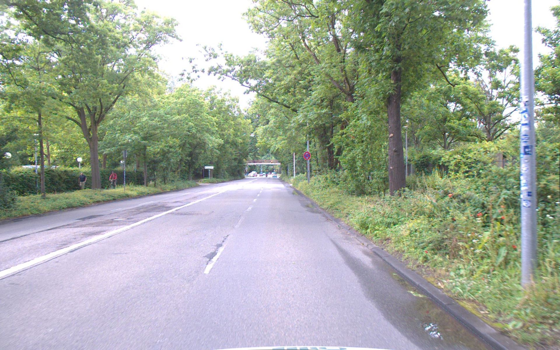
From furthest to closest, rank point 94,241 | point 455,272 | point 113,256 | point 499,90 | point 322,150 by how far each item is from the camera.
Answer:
point 322,150
point 499,90
point 94,241
point 113,256
point 455,272

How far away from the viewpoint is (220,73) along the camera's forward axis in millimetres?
37521

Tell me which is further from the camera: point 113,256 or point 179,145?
point 179,145

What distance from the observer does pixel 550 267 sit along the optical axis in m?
4.83

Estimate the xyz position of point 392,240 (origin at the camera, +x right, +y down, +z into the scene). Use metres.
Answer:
(2.15, 1.30, 9.34)

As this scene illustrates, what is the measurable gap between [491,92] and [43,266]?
28690 millimetres

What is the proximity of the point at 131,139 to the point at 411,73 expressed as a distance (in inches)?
1223

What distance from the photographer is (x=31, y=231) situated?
44.3 ft

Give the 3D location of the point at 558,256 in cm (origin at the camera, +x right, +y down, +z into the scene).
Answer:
(281, 82, 482)

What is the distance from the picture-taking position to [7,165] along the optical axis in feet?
63.7

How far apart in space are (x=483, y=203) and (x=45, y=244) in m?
8.97

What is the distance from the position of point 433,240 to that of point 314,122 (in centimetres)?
2110

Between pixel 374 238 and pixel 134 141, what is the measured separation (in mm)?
32783

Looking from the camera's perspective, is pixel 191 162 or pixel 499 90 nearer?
pixel 499 90

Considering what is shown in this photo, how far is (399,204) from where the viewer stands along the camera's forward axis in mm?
10733

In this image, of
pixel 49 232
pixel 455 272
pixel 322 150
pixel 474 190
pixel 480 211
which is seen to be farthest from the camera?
pixel 322 150

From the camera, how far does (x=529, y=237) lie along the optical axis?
6.15 m

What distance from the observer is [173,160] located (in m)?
48.0

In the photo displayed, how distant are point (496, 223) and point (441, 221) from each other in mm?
1377

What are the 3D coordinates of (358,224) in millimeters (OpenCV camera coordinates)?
(1847, 1237, 11783)

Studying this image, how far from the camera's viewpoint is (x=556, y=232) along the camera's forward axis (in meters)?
5.79

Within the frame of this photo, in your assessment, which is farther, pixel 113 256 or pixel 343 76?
pixel 343 76

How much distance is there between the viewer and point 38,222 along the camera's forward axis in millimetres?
16794
